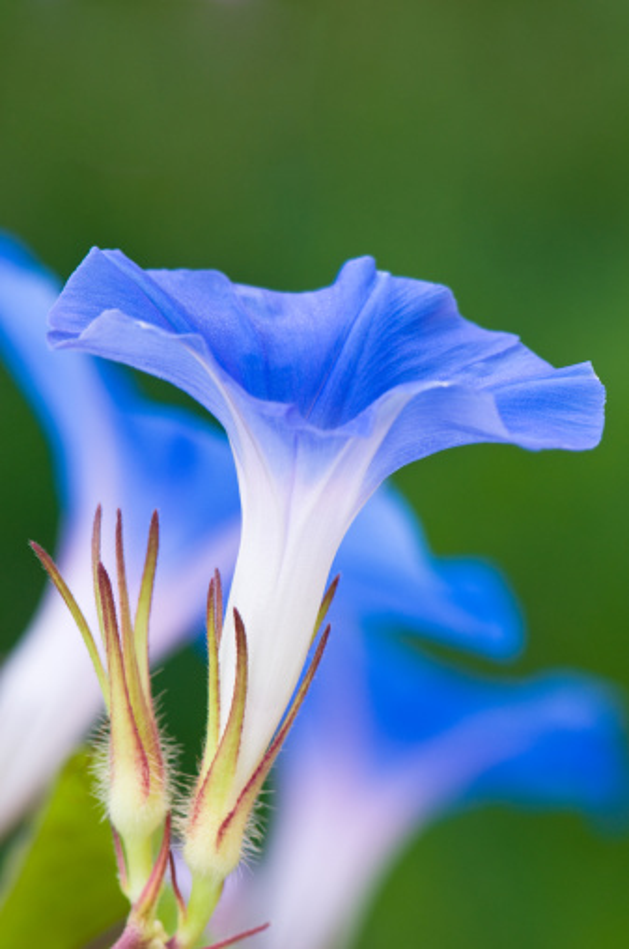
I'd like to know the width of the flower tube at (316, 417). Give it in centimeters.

Around 3.5 centimeters, I'd say.

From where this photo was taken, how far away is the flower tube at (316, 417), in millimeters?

141 millimeters.

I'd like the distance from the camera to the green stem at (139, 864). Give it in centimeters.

About 13.6 centimeters.

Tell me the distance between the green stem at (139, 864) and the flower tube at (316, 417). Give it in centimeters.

I get 3.2 centimeters.

